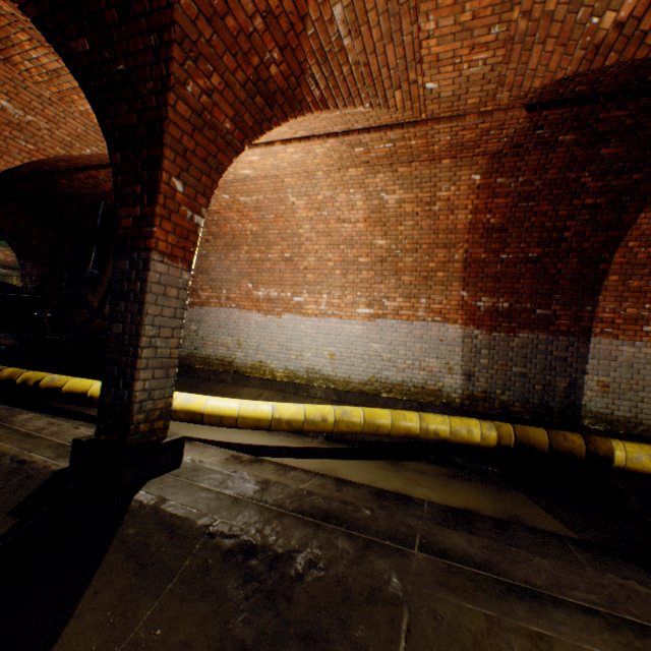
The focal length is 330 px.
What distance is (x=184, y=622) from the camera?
1.65 m

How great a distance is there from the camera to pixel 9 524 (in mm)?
2238

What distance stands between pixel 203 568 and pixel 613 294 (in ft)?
23.2

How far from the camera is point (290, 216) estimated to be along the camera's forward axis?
23.2 feet

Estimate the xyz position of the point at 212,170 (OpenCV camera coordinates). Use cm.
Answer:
(-109, -149, 314)

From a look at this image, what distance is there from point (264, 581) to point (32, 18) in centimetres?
449

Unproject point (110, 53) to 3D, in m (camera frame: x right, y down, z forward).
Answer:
(-1.70, -2.15, 2.57)

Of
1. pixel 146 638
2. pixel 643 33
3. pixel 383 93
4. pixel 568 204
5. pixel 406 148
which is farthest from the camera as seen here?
pixel 568 204

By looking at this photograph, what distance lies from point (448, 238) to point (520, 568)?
5458mm

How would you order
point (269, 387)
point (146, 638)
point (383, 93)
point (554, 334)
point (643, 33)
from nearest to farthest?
1. point (146, 638)
2. point (643, 33)
3. point (383, 93)
4. point (554, 334)
5. point (269, 387)

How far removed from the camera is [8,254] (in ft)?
61.3

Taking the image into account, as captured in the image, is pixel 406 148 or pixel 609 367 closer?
pixel 406 148

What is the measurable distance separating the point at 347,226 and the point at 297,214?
1.12m

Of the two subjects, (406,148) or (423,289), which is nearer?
(406,148)

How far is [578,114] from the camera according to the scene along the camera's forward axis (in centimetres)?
388

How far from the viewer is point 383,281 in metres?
7.02

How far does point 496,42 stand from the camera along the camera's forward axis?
10.6 ft

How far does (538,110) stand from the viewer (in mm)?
3914

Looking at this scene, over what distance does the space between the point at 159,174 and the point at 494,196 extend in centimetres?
522

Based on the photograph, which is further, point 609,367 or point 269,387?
point 269,387

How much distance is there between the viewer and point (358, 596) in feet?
5.56

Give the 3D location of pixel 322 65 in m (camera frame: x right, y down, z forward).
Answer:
(-0.03, -2.60, 3.26)

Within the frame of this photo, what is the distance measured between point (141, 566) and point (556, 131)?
6104 mm
